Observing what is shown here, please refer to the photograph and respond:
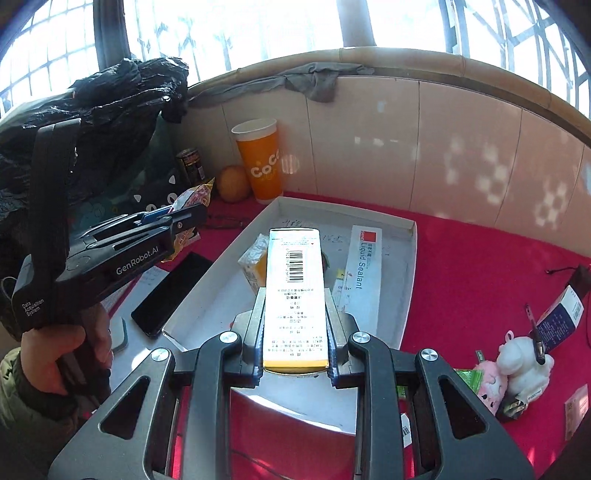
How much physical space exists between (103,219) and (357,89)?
0.553 metres

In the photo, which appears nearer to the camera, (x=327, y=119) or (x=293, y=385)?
(x=293, y=385)

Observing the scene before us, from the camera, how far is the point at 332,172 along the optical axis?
16.93 inches

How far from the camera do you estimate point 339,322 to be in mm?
86

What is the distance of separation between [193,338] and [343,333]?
0.256 m

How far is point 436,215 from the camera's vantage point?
38.4cm

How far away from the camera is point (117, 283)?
9.3 centimetres

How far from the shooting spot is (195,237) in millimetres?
414

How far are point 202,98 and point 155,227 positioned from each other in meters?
0.440

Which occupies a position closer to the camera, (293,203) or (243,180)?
(293,203)

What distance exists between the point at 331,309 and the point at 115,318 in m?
0.380

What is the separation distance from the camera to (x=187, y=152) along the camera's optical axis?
0.459m

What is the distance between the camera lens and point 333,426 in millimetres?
165

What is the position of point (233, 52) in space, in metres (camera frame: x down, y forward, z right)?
(-0.560, 0.487, -0.176)

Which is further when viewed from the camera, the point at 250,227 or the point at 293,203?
the point at 293,203

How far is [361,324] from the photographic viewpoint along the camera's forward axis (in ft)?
0.657

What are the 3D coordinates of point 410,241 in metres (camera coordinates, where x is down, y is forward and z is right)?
(0.001, 0.325, 0.185)

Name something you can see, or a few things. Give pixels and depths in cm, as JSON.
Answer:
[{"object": "yellow juice carton", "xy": [253, 262], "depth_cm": 25.0}, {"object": "black phone", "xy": [172, 294], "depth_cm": 31.6}]
